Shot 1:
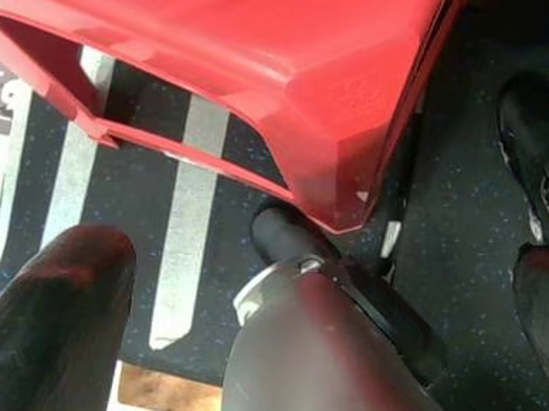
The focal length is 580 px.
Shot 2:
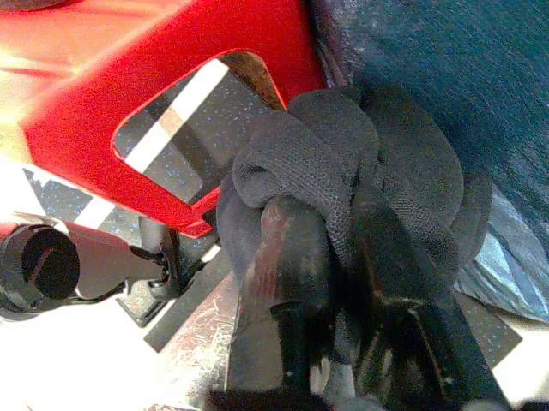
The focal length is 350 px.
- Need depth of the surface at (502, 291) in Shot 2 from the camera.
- Approx. 32.3 cm
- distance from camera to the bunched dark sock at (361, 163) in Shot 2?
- Approx. 9.4 cm
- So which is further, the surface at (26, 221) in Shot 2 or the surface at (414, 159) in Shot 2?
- The surface at (26, 221) in Shot 2
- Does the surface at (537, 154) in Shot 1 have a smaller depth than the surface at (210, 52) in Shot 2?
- No
